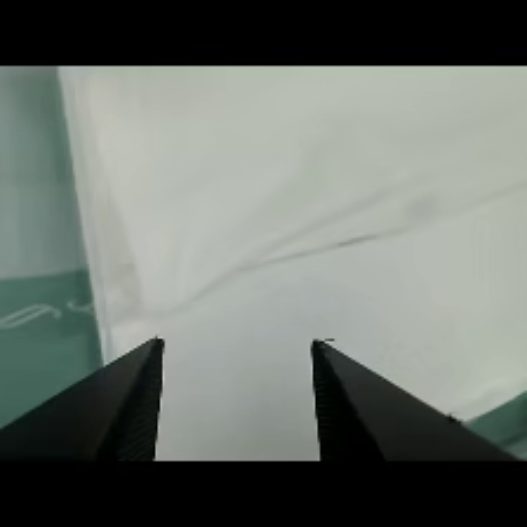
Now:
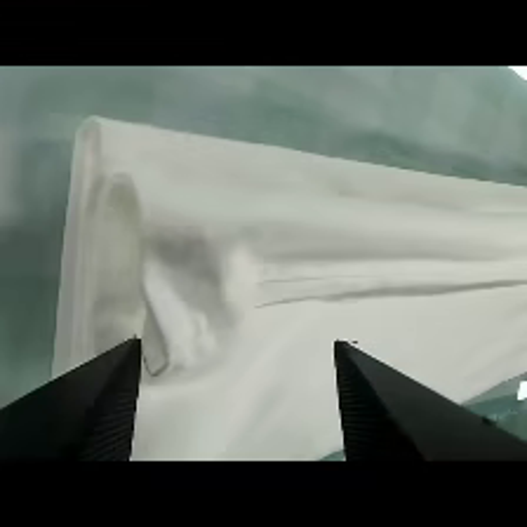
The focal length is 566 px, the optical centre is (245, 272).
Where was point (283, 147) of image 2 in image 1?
out of view
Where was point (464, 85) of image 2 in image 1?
out of view
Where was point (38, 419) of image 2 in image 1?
on the gripper
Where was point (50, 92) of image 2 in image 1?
out of view
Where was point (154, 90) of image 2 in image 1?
out of view
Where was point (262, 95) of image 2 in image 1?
out of view
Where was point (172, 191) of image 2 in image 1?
out of view
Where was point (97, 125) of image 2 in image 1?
out of view
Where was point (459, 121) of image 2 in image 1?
out of view
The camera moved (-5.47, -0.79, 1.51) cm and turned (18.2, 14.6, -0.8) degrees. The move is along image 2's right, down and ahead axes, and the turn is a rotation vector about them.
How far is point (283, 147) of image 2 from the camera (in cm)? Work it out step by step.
Match in image 1: out of view, so can't triangulate
Depth ≈ 21.8 cm
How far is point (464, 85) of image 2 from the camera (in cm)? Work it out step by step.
Match in image 1: out of view, so can't triangulate
Depth ≈ 29.6 cm
